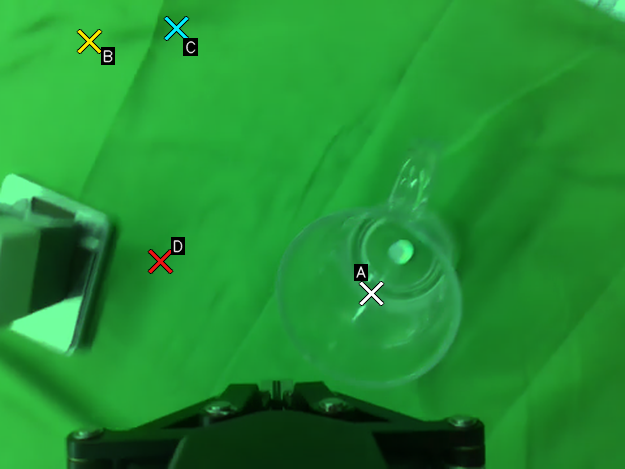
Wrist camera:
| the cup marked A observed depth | 42 cm |
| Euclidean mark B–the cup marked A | 29 cm |
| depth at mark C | 43 cm |
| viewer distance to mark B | 45 cm |
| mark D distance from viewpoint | 47 cm |
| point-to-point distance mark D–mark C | 18 cm |
